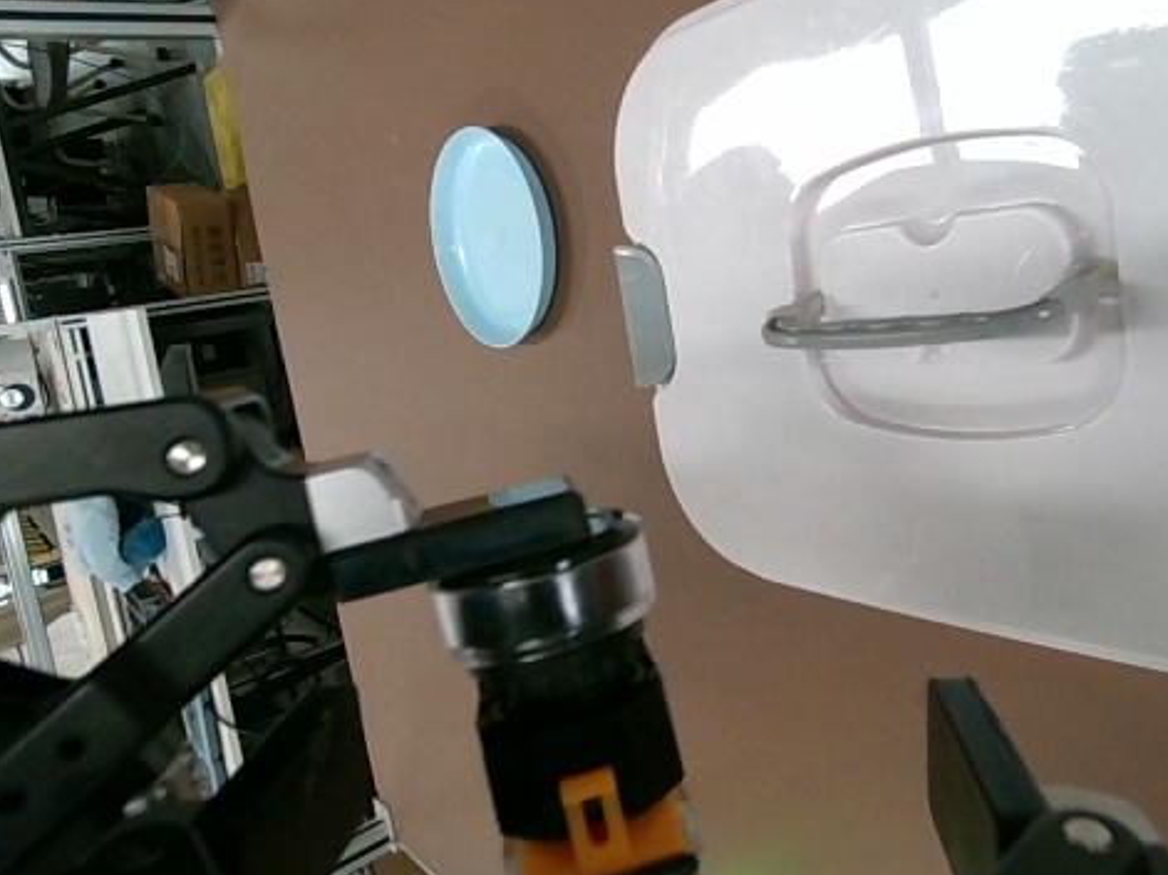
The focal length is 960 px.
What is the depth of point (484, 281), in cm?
83.0
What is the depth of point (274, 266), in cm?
128.8
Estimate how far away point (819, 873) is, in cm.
65.3
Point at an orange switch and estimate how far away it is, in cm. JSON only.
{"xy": [569, 702], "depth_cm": 15.1}
